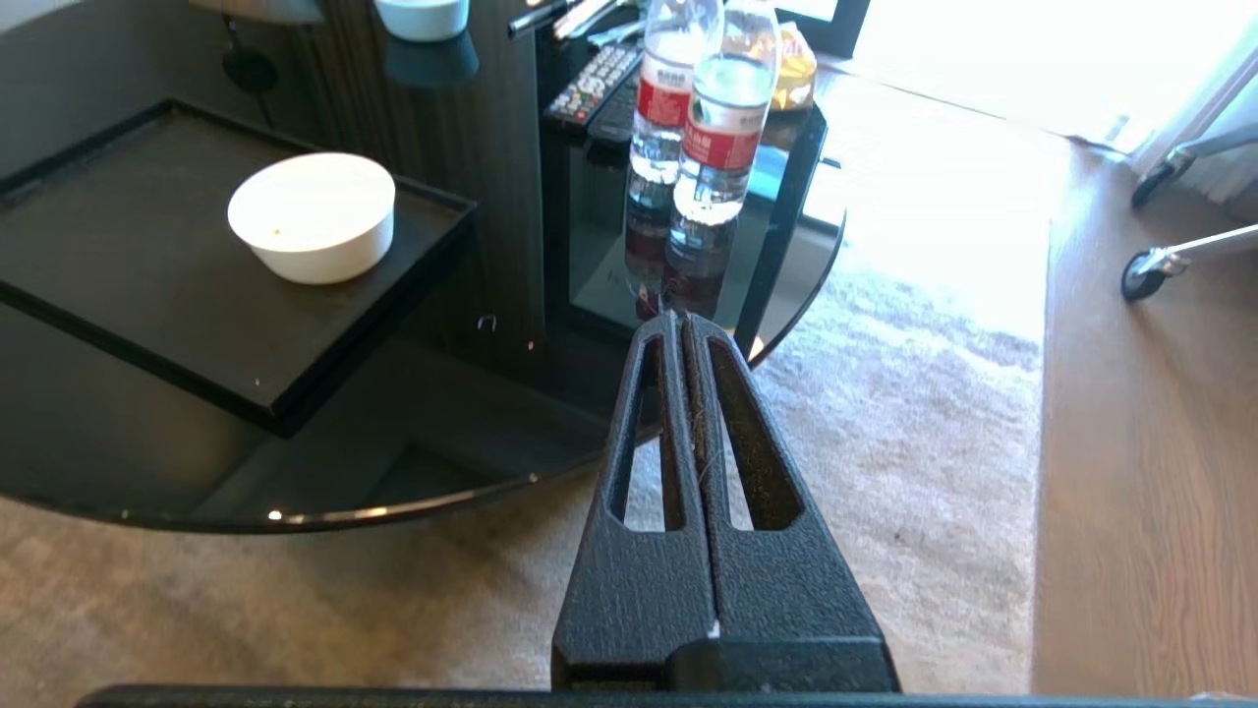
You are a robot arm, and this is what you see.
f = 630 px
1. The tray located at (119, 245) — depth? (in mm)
I'd say 495 mm.
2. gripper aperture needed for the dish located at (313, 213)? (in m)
0.119 m, roughly.
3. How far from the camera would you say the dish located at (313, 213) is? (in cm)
It's about 50.1 cm away.
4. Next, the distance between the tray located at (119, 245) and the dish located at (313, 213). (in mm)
It comes to 152 mm.
